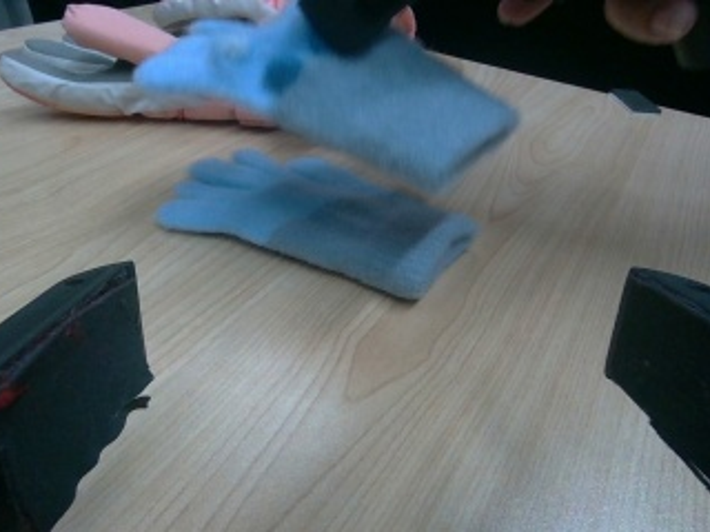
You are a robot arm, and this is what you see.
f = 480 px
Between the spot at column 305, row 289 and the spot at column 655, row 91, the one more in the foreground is the spot at column 305, row 289.
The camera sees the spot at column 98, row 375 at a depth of 0.074 metres.
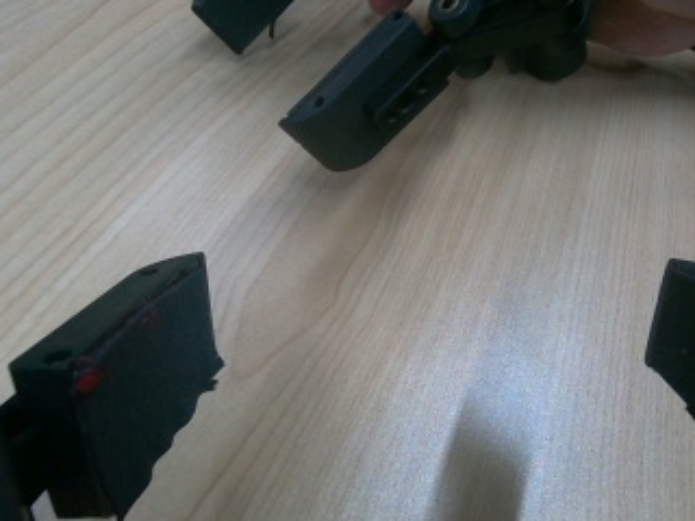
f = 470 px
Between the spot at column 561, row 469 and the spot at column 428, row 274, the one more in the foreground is the spot at column 561, row 469.
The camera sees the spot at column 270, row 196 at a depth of 0.154 metres.
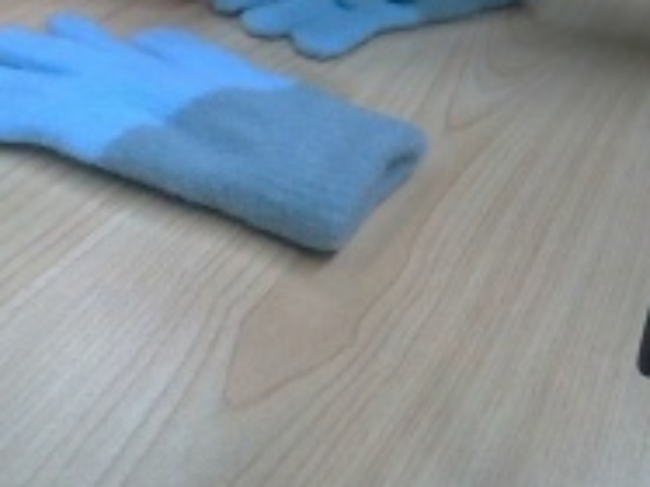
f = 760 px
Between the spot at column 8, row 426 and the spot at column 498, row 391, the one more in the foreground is the spot at column 8, row 426.
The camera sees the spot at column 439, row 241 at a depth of 0.203 metres.
